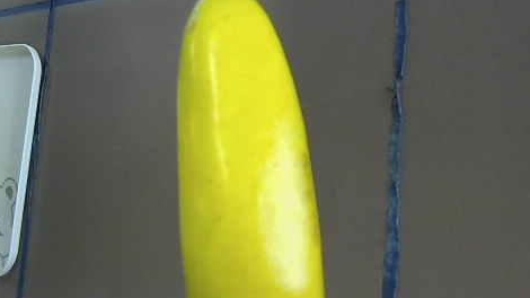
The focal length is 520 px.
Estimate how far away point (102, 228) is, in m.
0.507
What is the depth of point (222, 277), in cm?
11.9
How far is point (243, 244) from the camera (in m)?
0.118
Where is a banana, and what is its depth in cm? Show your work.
Pixel: (248, 208)
Opposite edges: (179, 188), (312, 178)
Size in pixels = √((312 - 179)² + (188 - 178)²) = 133 px
Physical size ≈ 3.3 cm
Distance = focal length × physical size / size in pixels = 520 × 3.3 / 133 = 12.9 cm
